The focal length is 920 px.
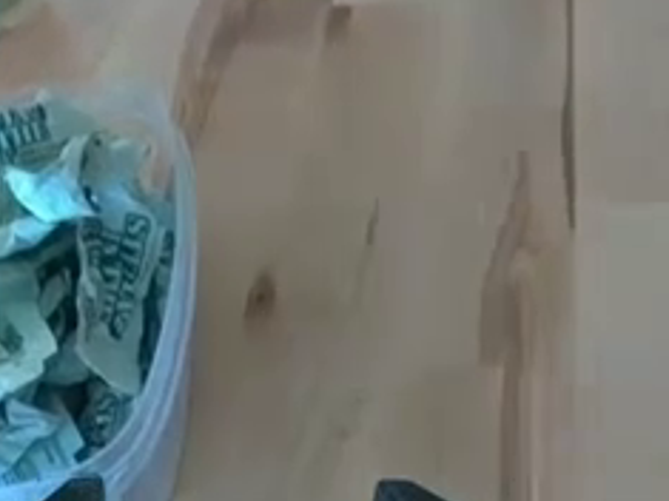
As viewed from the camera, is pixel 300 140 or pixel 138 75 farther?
pixel 138 75

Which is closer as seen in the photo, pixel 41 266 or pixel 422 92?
pixel 41 266

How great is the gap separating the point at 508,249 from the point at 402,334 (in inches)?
1.66

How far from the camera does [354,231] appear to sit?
0.28 metres

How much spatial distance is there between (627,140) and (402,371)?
10.9cm

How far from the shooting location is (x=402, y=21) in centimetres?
36.3

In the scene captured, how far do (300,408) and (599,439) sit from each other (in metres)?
0.07

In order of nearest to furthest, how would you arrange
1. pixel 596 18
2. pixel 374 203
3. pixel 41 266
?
pixel 41 266
pixel 374 203
pixel 596 18

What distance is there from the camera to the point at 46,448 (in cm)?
21.0

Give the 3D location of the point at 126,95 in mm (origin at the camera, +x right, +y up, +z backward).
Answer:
(-77, 57, -339)

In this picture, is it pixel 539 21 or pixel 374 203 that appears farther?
pixel 539 21

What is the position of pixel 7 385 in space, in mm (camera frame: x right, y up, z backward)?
(-69, -28, -184)

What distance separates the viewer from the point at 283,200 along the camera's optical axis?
0.30 meters

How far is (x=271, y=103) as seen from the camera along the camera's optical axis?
1.096 ft

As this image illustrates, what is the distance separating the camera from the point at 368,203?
0.29 metres

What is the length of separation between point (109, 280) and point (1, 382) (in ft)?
0.14

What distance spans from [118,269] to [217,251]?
0.06 metres

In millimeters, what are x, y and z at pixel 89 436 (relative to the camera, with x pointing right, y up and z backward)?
(-60, -46, -218)

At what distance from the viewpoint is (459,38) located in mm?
351

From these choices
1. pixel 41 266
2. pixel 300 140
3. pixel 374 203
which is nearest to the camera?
pixel 41 266

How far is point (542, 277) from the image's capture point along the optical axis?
264 millimetres

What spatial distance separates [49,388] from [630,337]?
0.14 meters

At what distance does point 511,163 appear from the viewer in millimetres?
300
